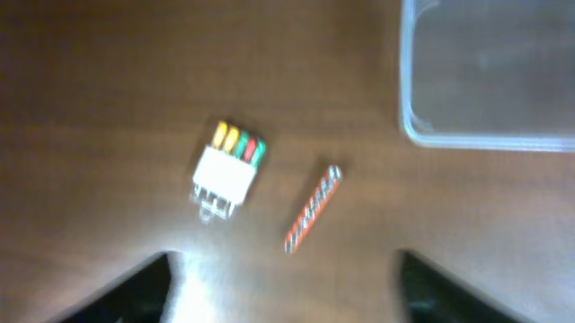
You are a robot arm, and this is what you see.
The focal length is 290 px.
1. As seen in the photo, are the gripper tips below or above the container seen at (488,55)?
Below
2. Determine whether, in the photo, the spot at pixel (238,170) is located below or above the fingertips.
Above
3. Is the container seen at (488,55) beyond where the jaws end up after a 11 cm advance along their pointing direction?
Yes
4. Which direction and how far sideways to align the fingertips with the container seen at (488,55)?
22.1 cm to the right
